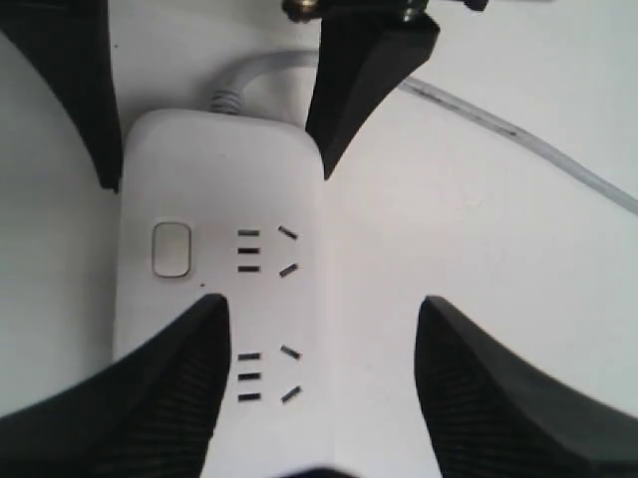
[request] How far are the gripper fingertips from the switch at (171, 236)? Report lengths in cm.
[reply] The switch at (171, 236) is 6.8 centimetres away.
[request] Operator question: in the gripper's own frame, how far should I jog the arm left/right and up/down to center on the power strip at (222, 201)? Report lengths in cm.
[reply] It's 3.3 centimetres to the left and 2.1 centimetres up in the gripper's frame.
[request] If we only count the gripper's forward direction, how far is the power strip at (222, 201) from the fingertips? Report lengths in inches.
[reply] Still 2.3 inches.
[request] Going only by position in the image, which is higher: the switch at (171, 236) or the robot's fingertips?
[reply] The switch at (171, 236) is higher in the image.
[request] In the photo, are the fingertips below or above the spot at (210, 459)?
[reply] The fingertips appear above the spot at (210, 459) in the photo.
